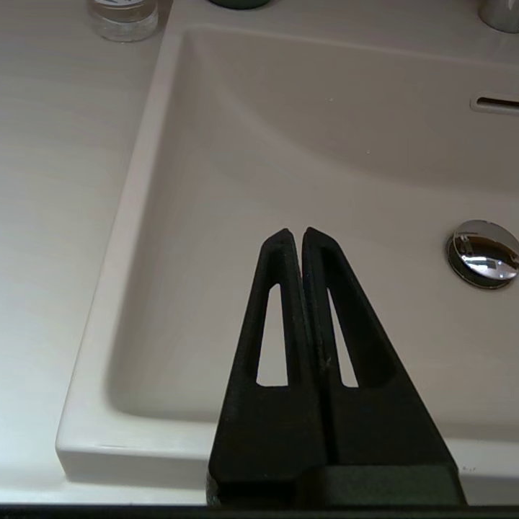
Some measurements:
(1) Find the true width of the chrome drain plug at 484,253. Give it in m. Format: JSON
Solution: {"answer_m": 0.066}
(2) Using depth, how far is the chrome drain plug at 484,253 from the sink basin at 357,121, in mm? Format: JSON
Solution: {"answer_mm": 169}
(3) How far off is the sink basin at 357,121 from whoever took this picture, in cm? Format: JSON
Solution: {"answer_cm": 43.3}
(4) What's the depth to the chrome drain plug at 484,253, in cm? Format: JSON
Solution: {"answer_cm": 42.9}
